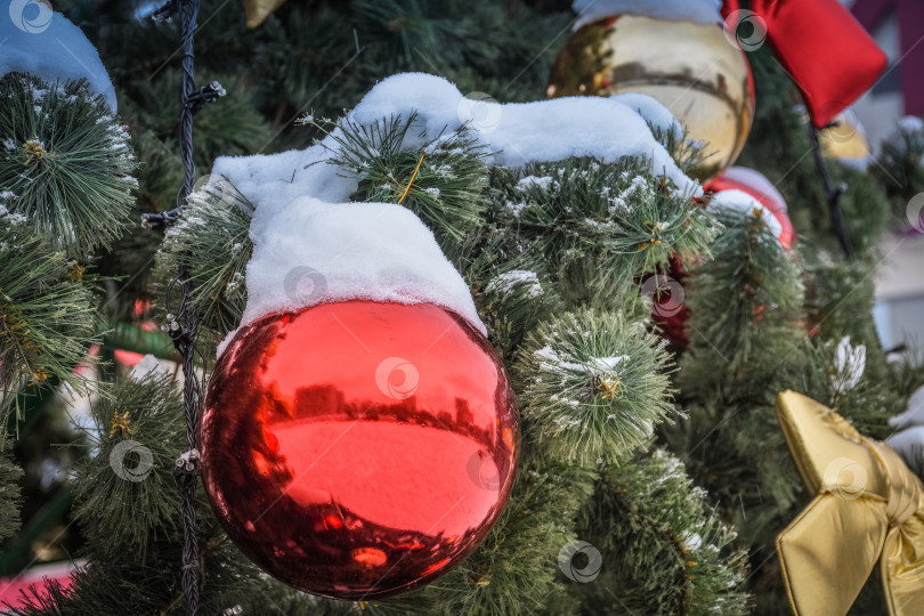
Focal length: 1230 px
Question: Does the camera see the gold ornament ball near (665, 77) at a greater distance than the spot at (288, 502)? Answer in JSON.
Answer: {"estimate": true}

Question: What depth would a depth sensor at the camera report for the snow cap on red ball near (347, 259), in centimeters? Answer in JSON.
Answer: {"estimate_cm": 79.7}

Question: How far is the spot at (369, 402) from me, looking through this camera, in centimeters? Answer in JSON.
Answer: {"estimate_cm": 75.7}

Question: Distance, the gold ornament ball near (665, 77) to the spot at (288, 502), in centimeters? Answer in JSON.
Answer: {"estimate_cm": 56.8}

